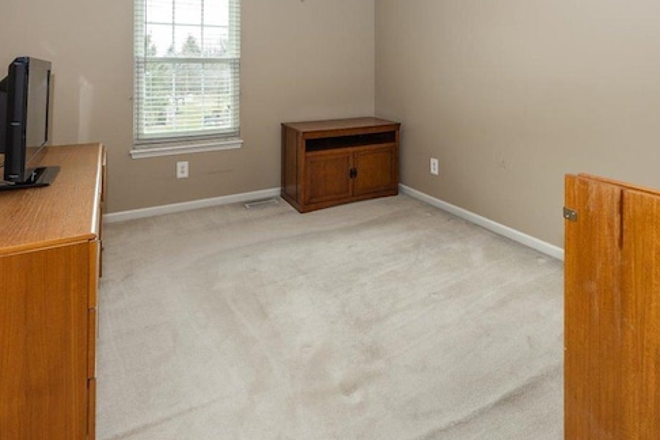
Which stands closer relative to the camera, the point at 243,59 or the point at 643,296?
the point at 643,296

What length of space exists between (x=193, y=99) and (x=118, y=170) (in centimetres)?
83

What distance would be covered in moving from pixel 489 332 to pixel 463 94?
6.75 ft

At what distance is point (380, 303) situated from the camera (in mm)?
2379

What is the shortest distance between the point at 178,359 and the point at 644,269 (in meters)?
1.63

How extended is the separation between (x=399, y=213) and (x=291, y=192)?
0.96 metres

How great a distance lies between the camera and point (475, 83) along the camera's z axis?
3411 millimetres

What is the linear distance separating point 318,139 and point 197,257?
159 cm

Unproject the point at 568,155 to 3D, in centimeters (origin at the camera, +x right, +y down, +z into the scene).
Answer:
(146, -40, 288)

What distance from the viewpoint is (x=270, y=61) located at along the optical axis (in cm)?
389

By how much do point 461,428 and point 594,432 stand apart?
0.49 meters

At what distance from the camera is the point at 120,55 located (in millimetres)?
3251

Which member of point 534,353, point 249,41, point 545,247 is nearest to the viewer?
point 534,353

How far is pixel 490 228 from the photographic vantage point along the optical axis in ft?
11.4

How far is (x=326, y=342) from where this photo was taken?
6.65 ft

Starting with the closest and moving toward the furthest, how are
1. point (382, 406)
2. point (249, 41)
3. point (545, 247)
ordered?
point (382, 406) → point (545, 247) → point (249, 41)

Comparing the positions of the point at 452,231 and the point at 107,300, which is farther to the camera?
the point at 452,231

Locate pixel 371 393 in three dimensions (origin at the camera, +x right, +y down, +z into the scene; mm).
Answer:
(149, 641, 1723)

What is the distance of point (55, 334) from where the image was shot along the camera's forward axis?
1.20 metres

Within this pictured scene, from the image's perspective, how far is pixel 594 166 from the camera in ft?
9.04

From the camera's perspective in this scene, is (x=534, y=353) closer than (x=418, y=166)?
Yes

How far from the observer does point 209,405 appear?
1.62 m

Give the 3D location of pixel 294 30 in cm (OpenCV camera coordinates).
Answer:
(-33, -169, 395)
